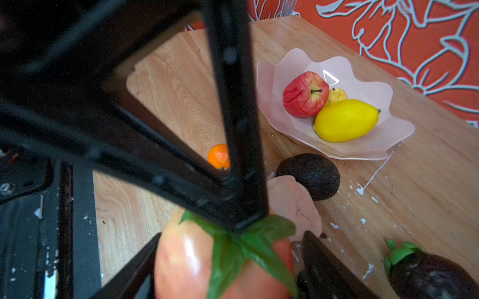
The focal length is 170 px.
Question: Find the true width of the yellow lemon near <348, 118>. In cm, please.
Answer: Looks like 5.9 centimetres.

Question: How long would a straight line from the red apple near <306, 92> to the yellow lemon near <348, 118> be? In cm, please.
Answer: 7.4 centimetres

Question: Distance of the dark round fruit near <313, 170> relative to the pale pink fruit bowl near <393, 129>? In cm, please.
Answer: approx 17.2 centimetres

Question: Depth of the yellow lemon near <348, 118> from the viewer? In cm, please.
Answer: 25.2 centimetres.

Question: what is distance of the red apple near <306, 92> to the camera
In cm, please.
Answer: 28.3 centimetres, roughly.

